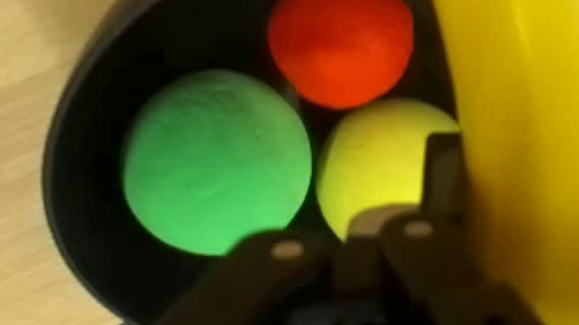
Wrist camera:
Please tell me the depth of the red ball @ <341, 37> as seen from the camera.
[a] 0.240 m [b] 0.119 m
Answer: a
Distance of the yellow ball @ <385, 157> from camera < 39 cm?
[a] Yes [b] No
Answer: a
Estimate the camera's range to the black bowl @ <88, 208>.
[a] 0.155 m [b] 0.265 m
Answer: b
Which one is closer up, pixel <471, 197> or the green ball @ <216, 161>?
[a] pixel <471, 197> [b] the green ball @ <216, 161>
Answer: a
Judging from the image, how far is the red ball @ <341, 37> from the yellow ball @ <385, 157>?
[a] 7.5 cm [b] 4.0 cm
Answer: b
